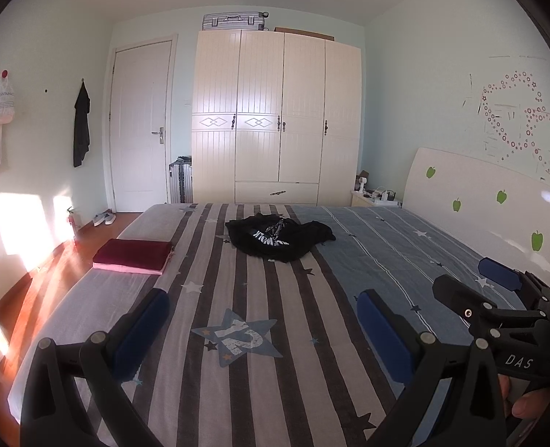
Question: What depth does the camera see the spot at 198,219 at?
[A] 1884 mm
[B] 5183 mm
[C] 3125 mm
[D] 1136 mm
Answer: [D]

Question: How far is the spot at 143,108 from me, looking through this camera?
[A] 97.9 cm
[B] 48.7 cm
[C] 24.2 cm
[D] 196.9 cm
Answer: [D]

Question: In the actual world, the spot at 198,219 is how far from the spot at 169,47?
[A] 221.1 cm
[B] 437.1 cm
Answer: [A]

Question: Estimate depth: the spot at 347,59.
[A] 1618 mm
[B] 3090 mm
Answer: [A]

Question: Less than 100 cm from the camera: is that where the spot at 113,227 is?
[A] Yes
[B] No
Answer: [B]

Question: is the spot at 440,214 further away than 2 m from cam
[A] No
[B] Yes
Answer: [A]

